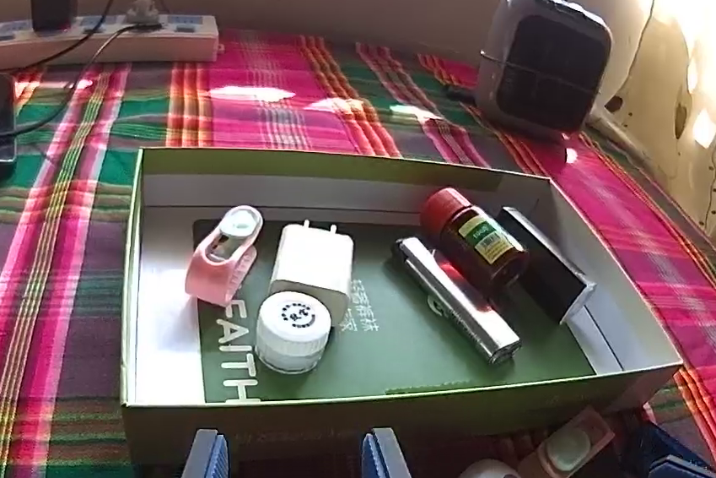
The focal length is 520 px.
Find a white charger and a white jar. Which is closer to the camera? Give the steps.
White charger: at (314, 265), depth ≈ 21.2 cm
White jar: at (294, 330), depth ≈ 18.6 cm
Depths: 18.6 < 21.2
Closer to the camera: white jar
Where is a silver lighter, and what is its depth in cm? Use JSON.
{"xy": [457, 299], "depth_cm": 22.8}
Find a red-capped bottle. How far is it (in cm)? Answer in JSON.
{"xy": [474, 237], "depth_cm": 23.7}
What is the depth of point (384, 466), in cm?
9.8
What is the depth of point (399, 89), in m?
0.45
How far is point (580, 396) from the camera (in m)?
0.18
